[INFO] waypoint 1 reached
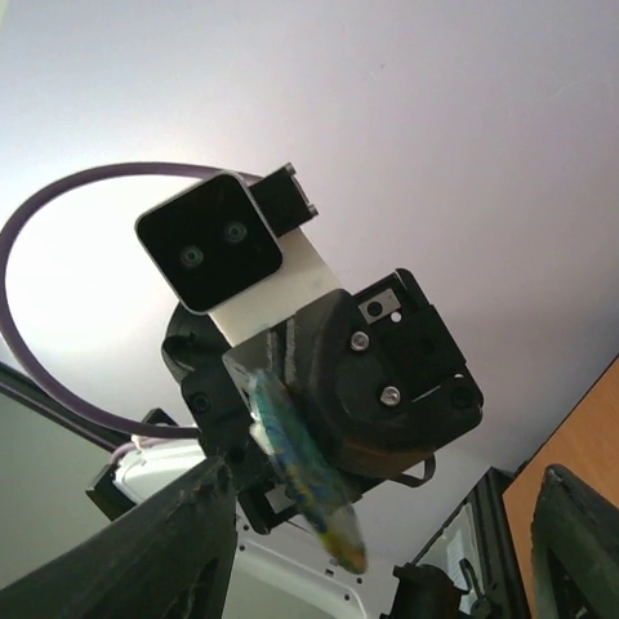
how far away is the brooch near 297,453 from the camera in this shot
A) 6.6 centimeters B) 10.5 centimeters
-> B
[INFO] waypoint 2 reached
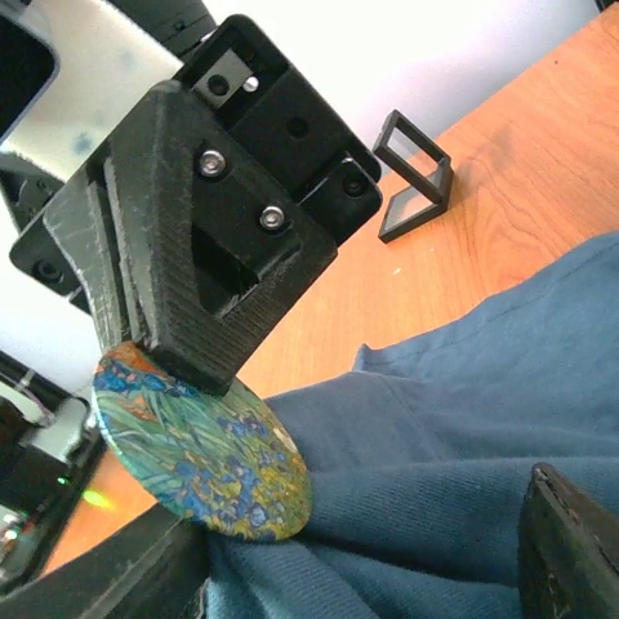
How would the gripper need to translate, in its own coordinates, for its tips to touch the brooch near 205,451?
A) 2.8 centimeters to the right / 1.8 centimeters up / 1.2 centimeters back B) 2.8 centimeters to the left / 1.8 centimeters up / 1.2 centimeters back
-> B
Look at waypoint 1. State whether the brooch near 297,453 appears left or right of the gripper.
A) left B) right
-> A
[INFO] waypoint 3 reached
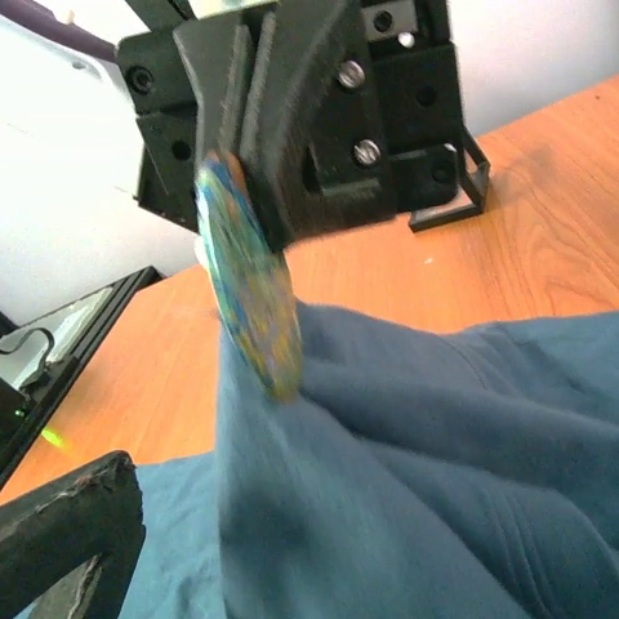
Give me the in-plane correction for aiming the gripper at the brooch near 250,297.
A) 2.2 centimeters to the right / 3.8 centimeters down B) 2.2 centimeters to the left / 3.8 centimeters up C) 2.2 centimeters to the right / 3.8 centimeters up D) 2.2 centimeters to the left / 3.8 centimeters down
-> B
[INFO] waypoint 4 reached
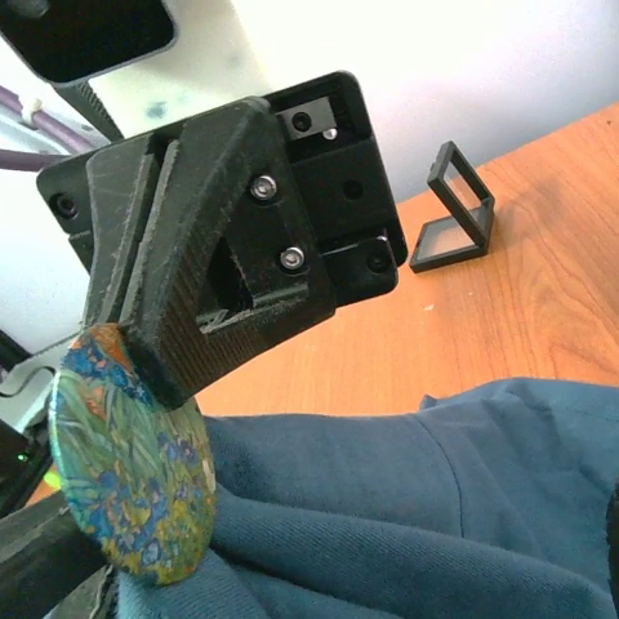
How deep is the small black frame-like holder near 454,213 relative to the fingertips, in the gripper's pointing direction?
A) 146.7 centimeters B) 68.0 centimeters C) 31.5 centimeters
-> C
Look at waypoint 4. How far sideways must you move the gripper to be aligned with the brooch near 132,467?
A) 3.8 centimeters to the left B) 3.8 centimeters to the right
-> A
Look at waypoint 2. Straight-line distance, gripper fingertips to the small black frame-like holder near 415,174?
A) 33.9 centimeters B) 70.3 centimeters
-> A
